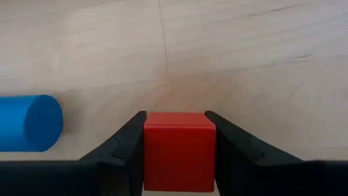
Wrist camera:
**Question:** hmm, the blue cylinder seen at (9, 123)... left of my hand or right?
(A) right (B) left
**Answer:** B

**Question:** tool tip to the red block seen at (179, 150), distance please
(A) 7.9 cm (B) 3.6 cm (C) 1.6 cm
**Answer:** B

